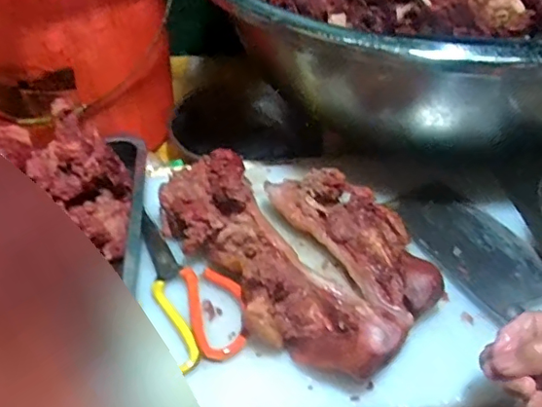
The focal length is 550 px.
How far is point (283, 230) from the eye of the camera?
0.600 meters

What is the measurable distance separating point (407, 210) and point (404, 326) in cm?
17.1

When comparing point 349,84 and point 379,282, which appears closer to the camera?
point 379,282

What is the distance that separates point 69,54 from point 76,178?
0.703 ft

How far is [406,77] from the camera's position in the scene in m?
0.519

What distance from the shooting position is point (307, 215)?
58.3 centimetres

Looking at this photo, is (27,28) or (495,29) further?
(495,29)

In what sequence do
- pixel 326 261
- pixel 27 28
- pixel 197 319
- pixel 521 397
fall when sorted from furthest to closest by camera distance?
pixel 27 28 → pixel 326 261 → pixel 197 319 → pixel 521 397

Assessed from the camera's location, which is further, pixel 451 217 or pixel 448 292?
pixel 451 217

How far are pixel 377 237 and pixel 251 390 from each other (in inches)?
7.54

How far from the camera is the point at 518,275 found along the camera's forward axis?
0.546 m

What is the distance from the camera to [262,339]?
1.550 feet

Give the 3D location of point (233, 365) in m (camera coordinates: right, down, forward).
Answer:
(-0.033, 0.142, 0.477)

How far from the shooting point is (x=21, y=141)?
24.14 inches

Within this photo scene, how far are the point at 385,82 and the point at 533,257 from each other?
0.235 meters

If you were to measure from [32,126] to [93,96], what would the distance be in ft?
0.298

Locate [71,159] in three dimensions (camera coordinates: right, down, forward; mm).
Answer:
(-211, -47, 576)

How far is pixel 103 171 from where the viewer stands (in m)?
0.561

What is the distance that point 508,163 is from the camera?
711 millimetres

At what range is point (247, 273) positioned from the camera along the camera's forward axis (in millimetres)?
501

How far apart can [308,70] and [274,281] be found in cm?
26.9

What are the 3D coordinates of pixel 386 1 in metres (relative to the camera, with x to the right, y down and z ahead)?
(0.178, -0.310, 0.838)

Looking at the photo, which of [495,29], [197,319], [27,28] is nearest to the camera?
[197,319]
